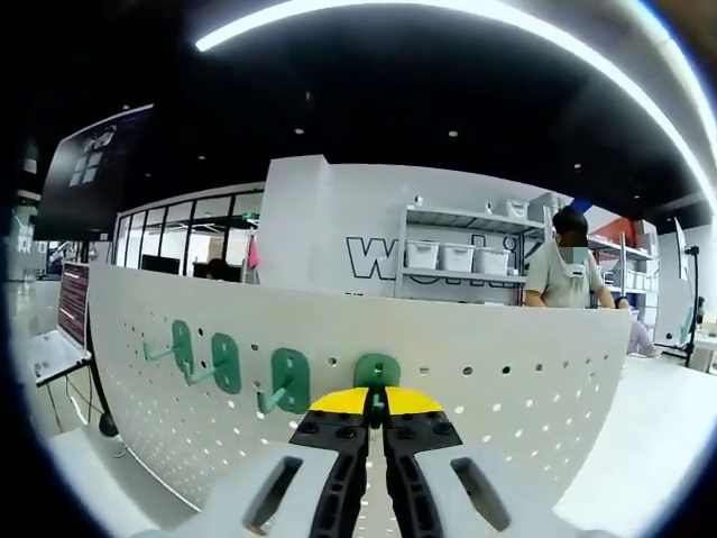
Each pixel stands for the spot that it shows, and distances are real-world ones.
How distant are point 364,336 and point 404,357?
0.025m

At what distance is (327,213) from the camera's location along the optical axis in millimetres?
2757

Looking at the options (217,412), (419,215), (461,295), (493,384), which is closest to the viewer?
(493,384)

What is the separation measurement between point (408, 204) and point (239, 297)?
6.902 ft

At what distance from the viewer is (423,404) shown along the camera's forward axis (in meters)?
0.087

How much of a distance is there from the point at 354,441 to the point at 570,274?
1.328m

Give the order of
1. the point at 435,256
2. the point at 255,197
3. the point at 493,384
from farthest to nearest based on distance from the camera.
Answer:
the point at 255,197
the point at 435,256
the point at 493,384

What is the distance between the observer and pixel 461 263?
1970 millimetres

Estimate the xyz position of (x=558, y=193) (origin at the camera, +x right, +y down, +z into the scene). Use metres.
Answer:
(2.828, -1.119, 2.378)

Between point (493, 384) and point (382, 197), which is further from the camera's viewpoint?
point (382, 197)

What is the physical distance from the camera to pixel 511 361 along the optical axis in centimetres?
11.0

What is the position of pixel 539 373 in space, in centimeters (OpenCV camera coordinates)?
(11.2, 6.5, 10.5)

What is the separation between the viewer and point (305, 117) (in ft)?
6.814

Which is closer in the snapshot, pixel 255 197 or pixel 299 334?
pixel 299 334

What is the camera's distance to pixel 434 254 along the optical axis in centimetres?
197.4

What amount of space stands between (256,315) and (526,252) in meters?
3.091

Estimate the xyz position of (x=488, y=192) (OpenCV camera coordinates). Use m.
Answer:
(1.586, -0.958, 2.507)

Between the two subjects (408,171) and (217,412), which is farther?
(408,171)

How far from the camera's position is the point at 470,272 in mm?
1971

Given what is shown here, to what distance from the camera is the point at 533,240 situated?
7.800 feet

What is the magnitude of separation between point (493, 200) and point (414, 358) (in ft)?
9.862

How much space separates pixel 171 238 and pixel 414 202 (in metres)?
4.704

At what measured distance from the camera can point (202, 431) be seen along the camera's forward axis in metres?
0.139
